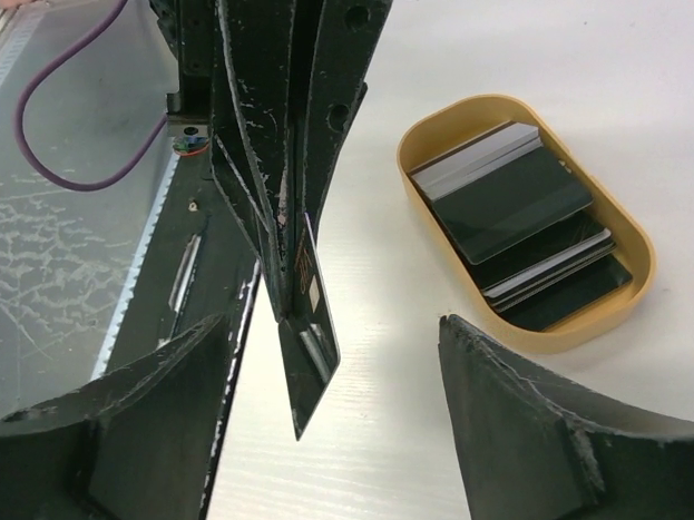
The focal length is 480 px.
Find the black VIP card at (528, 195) in the camera frame (x right, y down, z forward) and report its coordinates in inches. -> (4.8, -1.9, 12.1)
